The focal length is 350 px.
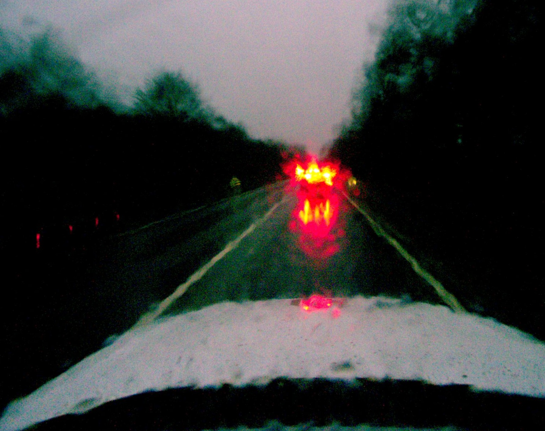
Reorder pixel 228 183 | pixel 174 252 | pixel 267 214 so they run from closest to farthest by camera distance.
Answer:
pixel 174 252
pixel 267 214
pixel 228 183

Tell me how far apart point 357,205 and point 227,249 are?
27.0 feet

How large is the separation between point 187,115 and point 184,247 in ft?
98.1

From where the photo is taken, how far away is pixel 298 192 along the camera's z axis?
21.3m

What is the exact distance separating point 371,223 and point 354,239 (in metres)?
2.53

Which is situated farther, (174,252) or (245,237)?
(245,237)

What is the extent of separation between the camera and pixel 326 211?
21254 mm

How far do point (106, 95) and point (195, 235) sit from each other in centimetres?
1868

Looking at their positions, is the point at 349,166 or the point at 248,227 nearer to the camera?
the point at 248,227

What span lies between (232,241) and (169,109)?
2667 cm

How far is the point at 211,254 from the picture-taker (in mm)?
6363

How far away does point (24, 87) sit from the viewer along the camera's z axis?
1613cm

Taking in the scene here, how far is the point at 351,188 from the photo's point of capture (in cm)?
2368

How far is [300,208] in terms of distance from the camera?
2132 centimetres

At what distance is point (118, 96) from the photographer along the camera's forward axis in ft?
71.7

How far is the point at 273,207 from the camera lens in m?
13.7

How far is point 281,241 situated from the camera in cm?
736

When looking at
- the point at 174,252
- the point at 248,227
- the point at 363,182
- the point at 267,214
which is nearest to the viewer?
the point at 174,252

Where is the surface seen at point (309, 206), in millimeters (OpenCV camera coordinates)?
(2308, -505, 21171)

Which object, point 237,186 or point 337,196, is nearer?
point 337,196

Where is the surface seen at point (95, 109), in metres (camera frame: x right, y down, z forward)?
(-10.73, -6.44, 22.04)

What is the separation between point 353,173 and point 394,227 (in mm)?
15273

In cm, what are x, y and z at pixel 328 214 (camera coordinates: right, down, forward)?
(350, -7, 2127)
